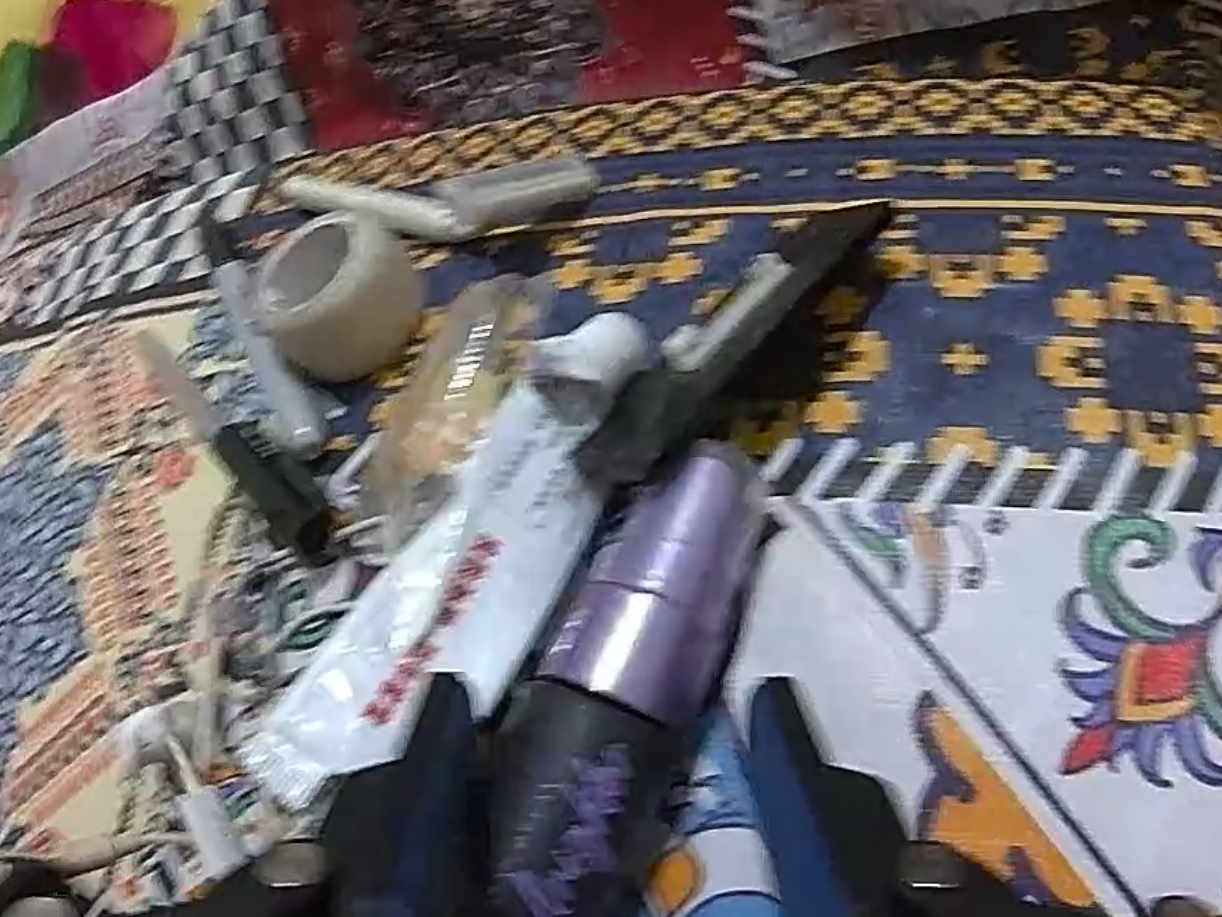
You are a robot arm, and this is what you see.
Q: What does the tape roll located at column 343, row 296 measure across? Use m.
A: Roughly 0.036 meters
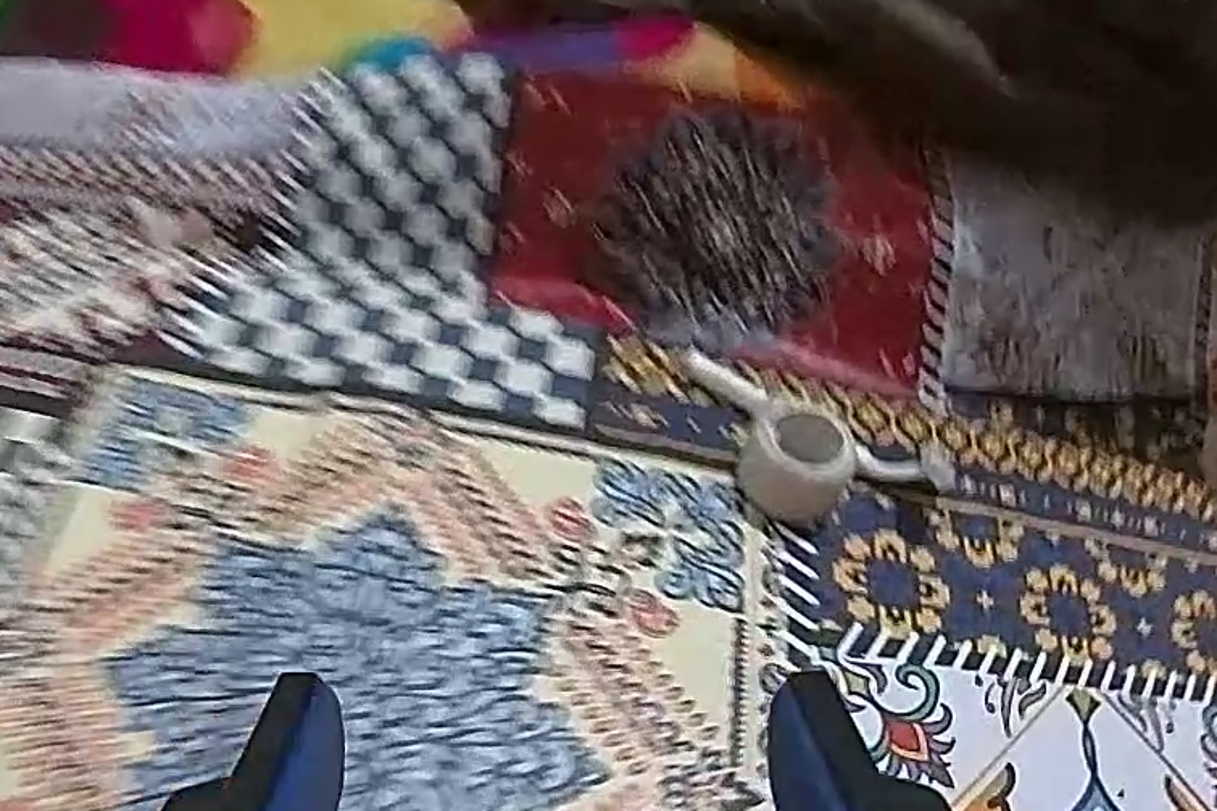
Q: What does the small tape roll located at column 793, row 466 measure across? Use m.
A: Roughly 0.037 meters
